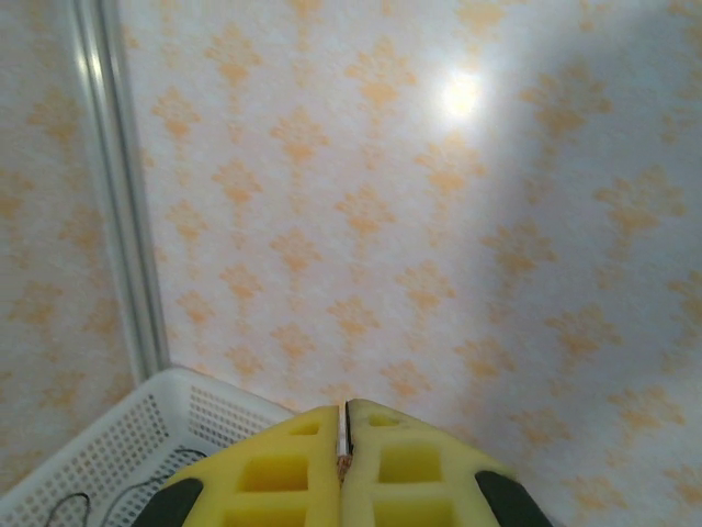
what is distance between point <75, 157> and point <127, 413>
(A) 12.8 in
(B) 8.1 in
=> A
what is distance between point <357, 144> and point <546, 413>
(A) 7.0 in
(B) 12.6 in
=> B
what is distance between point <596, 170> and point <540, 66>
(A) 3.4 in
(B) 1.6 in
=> A
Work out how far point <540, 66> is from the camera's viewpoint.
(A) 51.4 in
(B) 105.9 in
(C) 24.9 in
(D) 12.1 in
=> D
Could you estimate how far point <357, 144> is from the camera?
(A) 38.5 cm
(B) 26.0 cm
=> A
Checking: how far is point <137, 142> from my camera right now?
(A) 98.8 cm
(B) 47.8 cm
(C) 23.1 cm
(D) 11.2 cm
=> B
